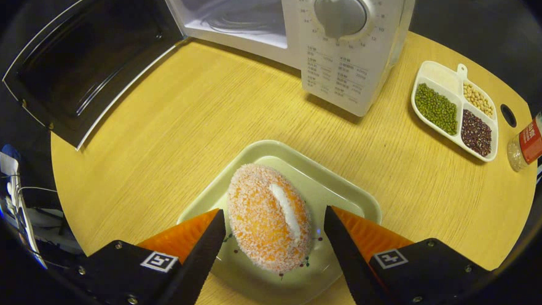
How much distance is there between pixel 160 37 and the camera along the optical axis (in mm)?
279

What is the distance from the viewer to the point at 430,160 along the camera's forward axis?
0.591 feet

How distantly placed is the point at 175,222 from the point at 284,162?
0.481 ft

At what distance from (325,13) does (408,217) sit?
0.229 meters

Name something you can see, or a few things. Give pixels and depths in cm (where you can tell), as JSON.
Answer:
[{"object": "bottle", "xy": [536, 136]}, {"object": "pale green plate", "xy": [345, 190], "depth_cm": 18.2}, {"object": "table", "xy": [222, 108], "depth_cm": 24.3}, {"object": "microwave", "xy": [351, 10], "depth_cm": 8.9}]

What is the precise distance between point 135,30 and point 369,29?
0.381 metres

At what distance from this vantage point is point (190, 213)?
0.607 ft

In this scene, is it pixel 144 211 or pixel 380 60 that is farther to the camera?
pixel 144 211

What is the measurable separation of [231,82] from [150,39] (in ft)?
0.728

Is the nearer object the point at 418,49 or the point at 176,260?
the point at 176,260

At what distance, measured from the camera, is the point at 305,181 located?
19.9 cm

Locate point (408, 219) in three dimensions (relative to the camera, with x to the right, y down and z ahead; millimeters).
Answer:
(145, 86, 162)

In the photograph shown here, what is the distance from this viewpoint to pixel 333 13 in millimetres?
97

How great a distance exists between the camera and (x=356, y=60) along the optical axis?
0.134 metres

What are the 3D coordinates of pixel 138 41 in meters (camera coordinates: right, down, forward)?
(-0.254, -0.226, 0.250)

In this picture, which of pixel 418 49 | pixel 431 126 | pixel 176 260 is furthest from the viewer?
pixel 418 49

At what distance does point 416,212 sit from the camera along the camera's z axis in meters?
0.163

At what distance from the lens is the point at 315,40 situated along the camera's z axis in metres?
0.138
